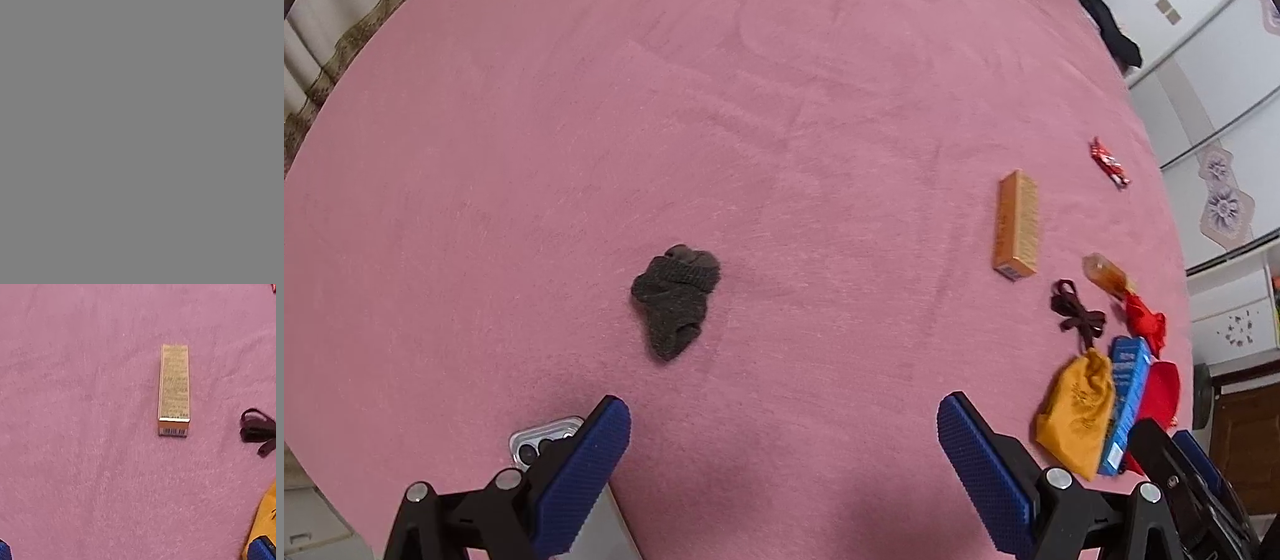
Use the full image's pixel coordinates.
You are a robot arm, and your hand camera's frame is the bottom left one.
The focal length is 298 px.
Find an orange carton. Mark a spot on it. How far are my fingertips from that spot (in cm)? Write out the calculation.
Where the fingertips would meet: pixel (131, 538), depth: about 12.9 cm
Orange carton: pixel (173, 389), depth: about 34.7 cm
Forward = object depth - fingertip depth = 34.7 - 12.9 = 21.8 cm
Right of the fingertips: about 5.2 cm
Down from the fingertips: about -11.7 cm
Straight-line distance = sqrt(forward^2 + right^2 + down^2) = sqrt(21.8^2 + 5.2^2 + (-11.7)^2) = 25.3 cm
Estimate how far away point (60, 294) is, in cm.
53.2
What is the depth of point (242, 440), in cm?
34.0
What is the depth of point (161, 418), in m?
0.33
